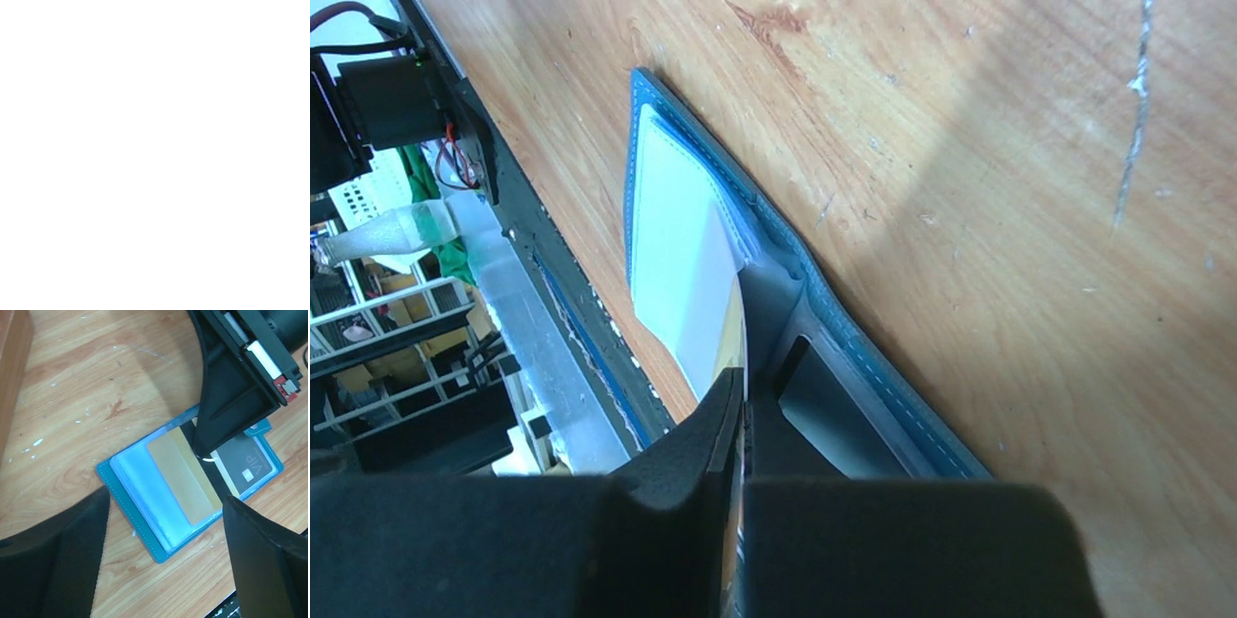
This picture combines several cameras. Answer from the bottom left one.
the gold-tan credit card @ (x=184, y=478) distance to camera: 9.8 inches
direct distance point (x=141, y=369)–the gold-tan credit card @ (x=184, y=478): 4.5 inches
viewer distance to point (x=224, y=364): 8.3 inches
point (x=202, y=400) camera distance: 8.8 inches
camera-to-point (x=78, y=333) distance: 10.5 inches
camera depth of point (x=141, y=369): 10.7 inches
